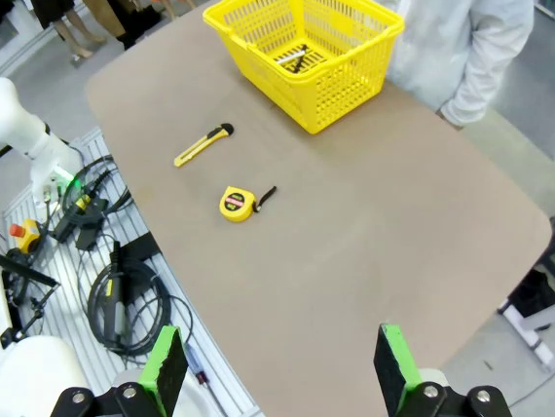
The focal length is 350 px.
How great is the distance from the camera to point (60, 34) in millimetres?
2590

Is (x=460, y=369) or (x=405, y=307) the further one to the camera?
(x=460, y=369)

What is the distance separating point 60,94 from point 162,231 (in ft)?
9.392

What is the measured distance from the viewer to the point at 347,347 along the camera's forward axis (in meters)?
0.497

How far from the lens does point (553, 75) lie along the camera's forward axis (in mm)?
1768

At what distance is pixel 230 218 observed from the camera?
2.038 ft

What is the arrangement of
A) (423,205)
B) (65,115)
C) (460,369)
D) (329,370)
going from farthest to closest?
1. (65,115)
2. (460,369)
3. (423,205)
4. (329,370)

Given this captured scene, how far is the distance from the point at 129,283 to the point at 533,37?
9.792 ft

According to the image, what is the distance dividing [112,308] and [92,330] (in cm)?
10.5

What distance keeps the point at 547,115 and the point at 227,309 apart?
7.078 feet

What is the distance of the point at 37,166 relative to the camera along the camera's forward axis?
2.829ft

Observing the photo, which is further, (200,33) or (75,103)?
(75,103)

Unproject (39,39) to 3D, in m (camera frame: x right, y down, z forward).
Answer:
(-2.967, -2.159, 3.356)

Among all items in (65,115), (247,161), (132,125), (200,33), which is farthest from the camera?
(65,115)

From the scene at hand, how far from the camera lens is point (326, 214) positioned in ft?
1.982

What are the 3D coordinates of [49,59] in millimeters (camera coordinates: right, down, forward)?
(-2541, -1693, 3130)

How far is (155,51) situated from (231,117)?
0.443 meters

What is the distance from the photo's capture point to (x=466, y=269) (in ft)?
1.678

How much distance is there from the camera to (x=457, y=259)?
52.3 centimetres

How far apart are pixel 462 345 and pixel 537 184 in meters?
1.512

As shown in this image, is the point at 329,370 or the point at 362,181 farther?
the point at 362,181

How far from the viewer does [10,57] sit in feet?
10.665

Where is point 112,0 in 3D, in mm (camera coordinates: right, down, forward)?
(-1293, -1658, 2242)
